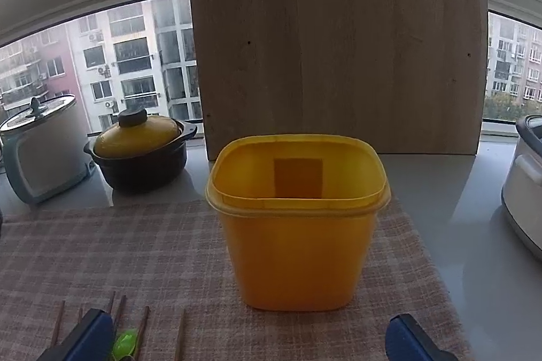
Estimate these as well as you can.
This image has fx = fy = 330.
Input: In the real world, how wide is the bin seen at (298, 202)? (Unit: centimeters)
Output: 11.8 centimeters
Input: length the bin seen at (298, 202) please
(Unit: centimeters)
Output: 17.1 centimeters
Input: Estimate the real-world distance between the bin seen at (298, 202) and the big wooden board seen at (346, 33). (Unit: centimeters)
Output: 40.0 centimeters
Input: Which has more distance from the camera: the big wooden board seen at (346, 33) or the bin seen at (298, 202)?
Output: the big wooden board
